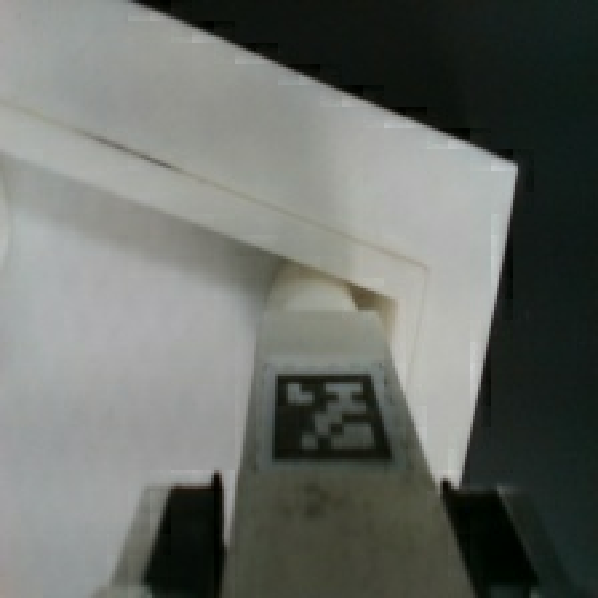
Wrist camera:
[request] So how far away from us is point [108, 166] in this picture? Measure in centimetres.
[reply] 10.8
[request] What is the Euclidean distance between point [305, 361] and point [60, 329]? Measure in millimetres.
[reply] 95
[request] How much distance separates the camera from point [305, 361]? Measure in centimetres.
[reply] 9.1
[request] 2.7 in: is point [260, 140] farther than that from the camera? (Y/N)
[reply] Y
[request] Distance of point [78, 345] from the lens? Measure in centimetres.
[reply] 14.2
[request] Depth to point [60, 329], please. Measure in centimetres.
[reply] 14.1
